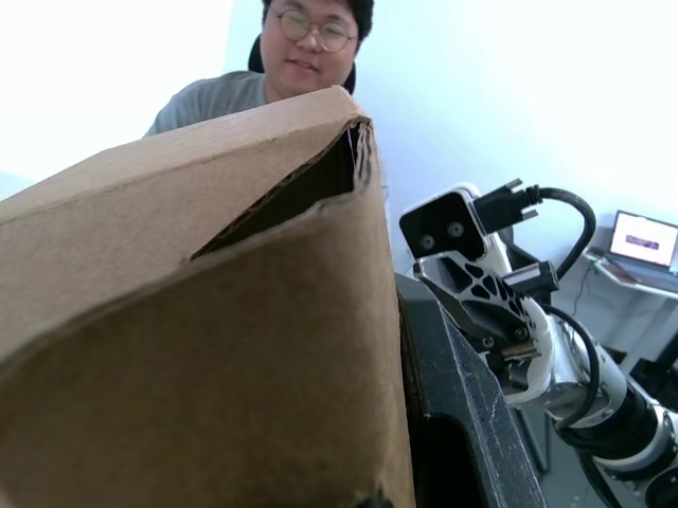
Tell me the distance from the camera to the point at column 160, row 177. 2.8 inches
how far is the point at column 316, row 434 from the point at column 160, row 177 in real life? 1.9 inches
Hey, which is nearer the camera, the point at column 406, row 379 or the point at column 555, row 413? The point at column 406, row 379
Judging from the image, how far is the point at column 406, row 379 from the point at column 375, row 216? 1.0 inches
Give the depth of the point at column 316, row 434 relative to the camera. 2.1 inches
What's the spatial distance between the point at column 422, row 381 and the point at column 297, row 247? 1.1 inches
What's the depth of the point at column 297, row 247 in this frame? 2.4 inches
